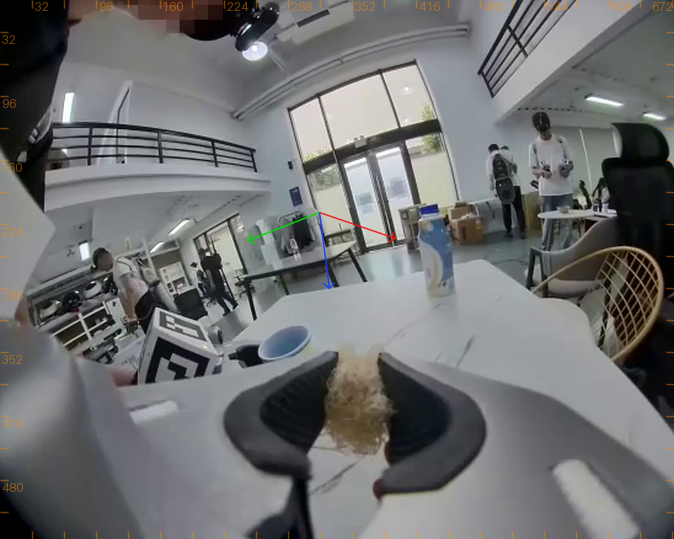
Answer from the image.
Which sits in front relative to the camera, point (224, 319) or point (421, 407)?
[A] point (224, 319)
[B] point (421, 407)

B

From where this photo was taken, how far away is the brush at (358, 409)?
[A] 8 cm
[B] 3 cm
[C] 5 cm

A

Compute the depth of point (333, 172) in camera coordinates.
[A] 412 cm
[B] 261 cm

A

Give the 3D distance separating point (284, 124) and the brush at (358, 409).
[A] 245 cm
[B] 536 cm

B

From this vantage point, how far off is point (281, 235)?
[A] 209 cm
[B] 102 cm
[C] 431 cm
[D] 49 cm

C

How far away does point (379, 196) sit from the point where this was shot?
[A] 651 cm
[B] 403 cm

B

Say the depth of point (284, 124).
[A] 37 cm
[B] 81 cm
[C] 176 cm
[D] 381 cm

D

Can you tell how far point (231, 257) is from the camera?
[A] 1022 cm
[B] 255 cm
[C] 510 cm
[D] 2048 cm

C

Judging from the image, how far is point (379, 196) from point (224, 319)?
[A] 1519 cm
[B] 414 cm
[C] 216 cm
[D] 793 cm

B

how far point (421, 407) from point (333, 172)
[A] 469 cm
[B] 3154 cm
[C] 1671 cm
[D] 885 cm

A

